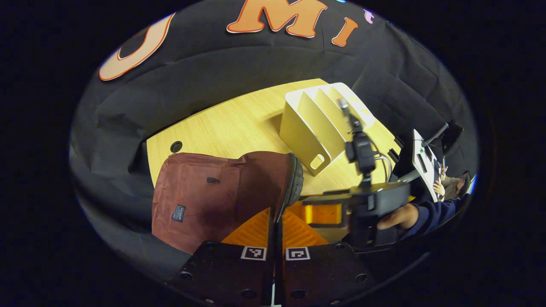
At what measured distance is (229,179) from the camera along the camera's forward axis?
1.104 feet

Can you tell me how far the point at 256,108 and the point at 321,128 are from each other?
0.320 meters

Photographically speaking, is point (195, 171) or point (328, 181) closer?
point (195, 171)

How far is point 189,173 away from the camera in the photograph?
0.315 meters

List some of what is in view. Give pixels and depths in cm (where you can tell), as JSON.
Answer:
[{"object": "wooden table", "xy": [239, 123], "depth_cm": 53.5}, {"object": "seated person", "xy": [452, 183]}, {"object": "white bookshelf", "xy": [315, 128], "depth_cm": 45.1}, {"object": "maroon schoolbag", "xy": [200, 200], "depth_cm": 29.0}]

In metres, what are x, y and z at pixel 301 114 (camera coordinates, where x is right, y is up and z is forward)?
(0.111, 0.175, 0.475)

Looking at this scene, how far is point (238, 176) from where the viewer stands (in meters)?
0.343

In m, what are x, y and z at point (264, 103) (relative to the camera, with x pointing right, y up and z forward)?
(-0.036, 0.293, 0.614)

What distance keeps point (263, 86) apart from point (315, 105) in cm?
38.3

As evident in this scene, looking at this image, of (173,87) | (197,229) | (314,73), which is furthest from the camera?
(314,73)

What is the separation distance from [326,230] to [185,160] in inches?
19.30

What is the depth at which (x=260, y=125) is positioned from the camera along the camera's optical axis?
1.772ft

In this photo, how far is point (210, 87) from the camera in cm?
43.5

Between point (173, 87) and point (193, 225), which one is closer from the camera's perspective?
point (193, 225)

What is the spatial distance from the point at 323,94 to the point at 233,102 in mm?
415

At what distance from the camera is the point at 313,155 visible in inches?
15.28

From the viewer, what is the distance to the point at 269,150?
0.486m

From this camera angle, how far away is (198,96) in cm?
43.7
